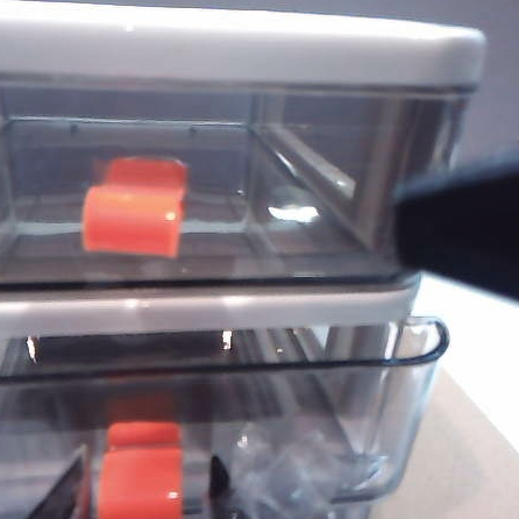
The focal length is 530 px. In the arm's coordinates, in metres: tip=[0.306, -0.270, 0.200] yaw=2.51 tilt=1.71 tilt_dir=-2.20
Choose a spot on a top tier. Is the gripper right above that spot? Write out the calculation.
Top tier: at (285, 193)
Spot straight below the gripper: (150, 475)
Gap right in the image ≈ 0.024 m
Gap up in the image ≈ 0.029 m
Image right, in the arm's axes = (cos(yaw), sin(yaw)) = (cos(2.51), sin(2.51)) = (-0.807, 0.590)
Image up, in the arm's axes = (-sin(yaw), cos(yaw)) = (-0.590, -0.807)
Move = gap right · image right + gap up · image up = 0.024 · (-0.807, 0.590) + 0.029 · (-0.590, -0.807) = (-0.036, -0.009) m
Goal = tip + move = (0.306, -0.270) + (-0.036, -0.009) = (0.270, -0.279) m
Length of the move = √((-0.036)² + (-0.009)²) = 0.037 m
Lined up (within 0.02 m)? 0.037 ≥ 0.02, so no
